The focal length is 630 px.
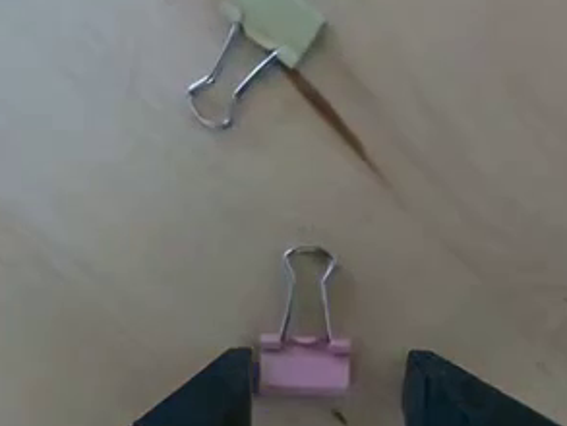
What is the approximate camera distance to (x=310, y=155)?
0.328 ft

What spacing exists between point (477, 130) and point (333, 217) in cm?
2.6

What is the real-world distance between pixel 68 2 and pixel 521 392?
0.310 ft

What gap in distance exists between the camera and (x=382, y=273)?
0.333 ft

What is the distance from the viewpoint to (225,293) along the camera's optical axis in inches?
3.96

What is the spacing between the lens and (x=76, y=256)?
100mm

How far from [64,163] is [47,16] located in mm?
22

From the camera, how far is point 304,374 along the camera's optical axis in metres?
0.101

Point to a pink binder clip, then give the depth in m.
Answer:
(304, 363), 0.102 m

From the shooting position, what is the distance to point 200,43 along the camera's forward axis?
0.321ft

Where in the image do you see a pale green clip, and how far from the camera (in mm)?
(266, 30), 98 mm

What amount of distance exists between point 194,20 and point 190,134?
0.056 feet

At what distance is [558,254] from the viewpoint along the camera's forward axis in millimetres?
100

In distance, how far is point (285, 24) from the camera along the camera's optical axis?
9.8 centimetres

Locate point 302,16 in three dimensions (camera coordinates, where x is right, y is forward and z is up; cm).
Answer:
(0.3, 9.7, 2.9)

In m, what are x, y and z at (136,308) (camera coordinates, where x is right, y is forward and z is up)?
(-0.024, 0.100, -0.016)
